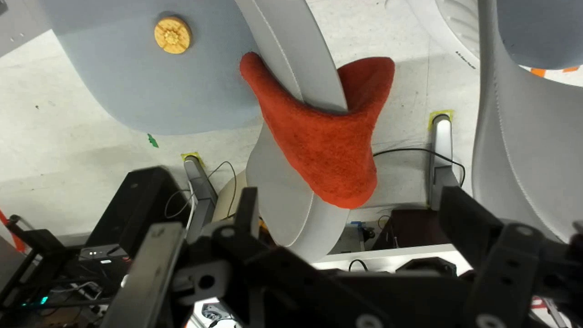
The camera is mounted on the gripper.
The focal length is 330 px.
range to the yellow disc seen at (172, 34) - 2.3 feet
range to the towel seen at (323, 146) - 1.1 feet
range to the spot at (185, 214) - 5.3 feet
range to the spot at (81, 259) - 4.1 feet
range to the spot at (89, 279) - 6.0 feet
